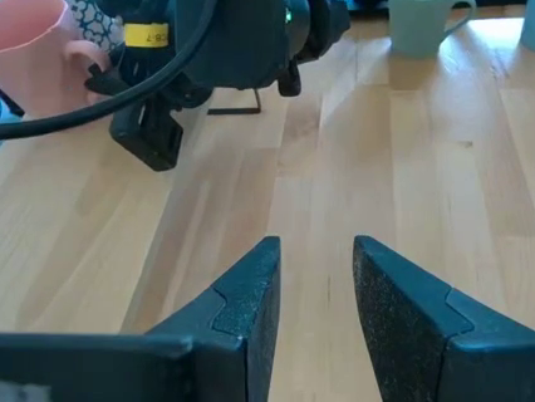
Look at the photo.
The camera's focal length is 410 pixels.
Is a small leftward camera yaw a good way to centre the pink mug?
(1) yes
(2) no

1

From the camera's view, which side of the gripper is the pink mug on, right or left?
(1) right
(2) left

2

